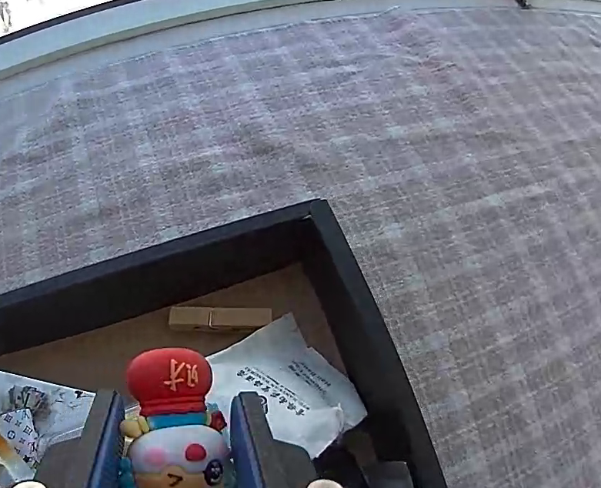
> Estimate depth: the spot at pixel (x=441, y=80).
The camera is 16.5 in from the spot at pixel (x=441, y=80).
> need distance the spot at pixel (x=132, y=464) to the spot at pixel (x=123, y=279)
Around 6.5 in, point to point.
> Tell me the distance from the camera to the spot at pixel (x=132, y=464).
That's 3.8 in.
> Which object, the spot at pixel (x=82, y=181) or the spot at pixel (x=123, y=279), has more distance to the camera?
My answer is the spot at pixel (x=82, y=181).
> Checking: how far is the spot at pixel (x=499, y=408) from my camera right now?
About 10.7 in from the camera.
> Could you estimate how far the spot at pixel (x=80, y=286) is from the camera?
9.3 in, roughly.
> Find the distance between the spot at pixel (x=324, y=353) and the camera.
About 10.7 in.
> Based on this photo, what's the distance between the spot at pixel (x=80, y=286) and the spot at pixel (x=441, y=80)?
Roughly 14.2 in.
